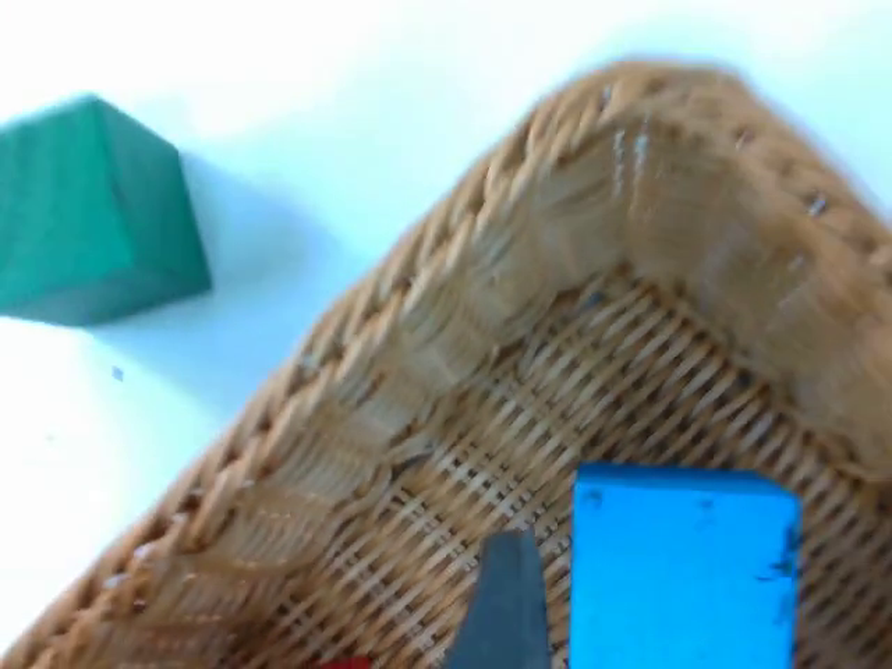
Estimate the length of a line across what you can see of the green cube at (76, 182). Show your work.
True span ≈ 6.8 cm
Opposite edges: (57, 106), (111, 318)
Apparent span = √((111 - 57)² + (318 - 106)²) = 219 px
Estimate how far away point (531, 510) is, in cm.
25.1
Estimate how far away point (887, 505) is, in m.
0.24
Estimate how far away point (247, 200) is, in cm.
27.7
